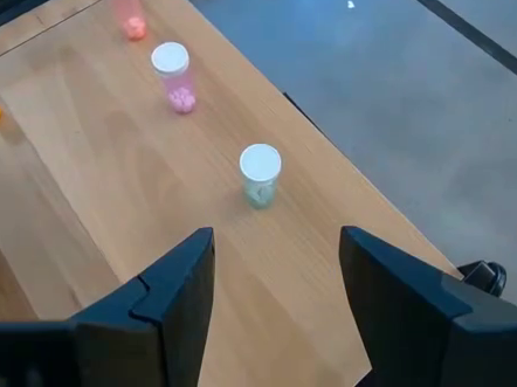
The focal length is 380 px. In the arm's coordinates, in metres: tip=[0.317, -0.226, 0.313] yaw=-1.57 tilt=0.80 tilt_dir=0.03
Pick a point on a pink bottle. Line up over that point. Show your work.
Pink bottle: at (171, 60)
Where the gripper would land: (270, 307)
Gap right in the picture ≈ -0.070 m
Gap up in the picture ≈ 0.161 m
Picture right, in the arm's axes = (cos(yaw), sin(yaw)) = (cos(-1.57), sin(-1.57)) = (0.001, -1.000)
Picture up, in the arm's axes = (-sin(yaw), cos(yaw)) = (1.000, 0.001)
Move = gap right * picture right + gap up * picture up = -0.070 * (0.001, -1.000) + 0.161 * (1.000, 0.001) = (0.161, 0.070) m
Goal = tip + move = (0.317, -0.226) + (0.161, 0.070) = (0.478, -0.156) m
Length of the move = sqrt(0.161^2 + 0.070^2) = 0.176 m
Lined up before moving (within 0.02 m)? 0.176 >= 0.02, so no
